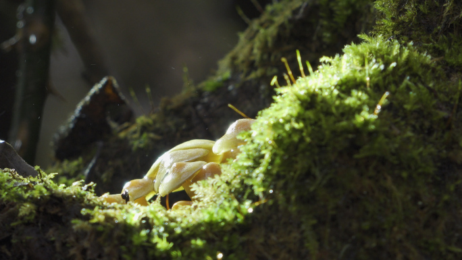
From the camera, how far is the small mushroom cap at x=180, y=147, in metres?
about 0.131 metres
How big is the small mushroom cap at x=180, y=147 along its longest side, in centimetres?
about 2.6 centimetres
